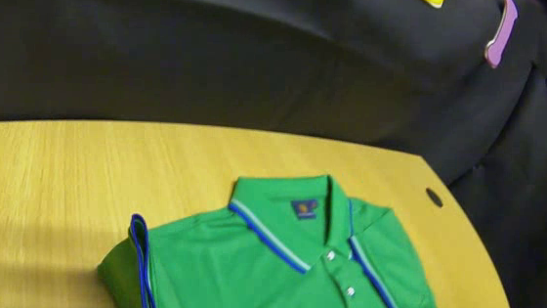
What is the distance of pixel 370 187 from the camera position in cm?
45.2

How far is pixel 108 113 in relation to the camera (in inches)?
12.17

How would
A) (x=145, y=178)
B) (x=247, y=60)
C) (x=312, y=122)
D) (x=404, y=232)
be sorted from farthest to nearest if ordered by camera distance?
(x=312, y=122), (x=404, y=232), (x=247, y=60), (x=145, y=178)

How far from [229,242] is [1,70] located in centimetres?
28.2

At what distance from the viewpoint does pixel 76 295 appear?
0.148 meters

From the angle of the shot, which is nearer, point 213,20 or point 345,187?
point 213,20

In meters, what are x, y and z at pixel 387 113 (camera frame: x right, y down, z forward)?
(0.201, -0.084, 0.516)

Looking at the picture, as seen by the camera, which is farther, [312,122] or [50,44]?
[312,122]

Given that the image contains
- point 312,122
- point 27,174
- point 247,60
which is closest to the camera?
point 27,174

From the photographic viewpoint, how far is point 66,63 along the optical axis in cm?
24.1

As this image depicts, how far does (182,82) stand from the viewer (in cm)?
32.3

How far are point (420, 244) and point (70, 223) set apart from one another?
0.432m

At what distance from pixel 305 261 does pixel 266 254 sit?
0.038 meters

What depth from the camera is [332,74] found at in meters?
0.405

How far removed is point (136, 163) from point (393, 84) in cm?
40.3

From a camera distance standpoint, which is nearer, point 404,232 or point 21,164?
point 21,164

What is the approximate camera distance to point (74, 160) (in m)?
0.245

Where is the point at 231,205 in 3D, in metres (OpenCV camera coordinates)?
(-0.038, 0.054, 0.282)

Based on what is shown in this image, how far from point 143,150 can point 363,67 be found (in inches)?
12.51

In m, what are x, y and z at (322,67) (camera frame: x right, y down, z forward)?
(0.070, -0.124, 0.389)

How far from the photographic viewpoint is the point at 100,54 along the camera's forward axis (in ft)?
0.834

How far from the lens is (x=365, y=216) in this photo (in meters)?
0.372

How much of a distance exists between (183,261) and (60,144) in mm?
182
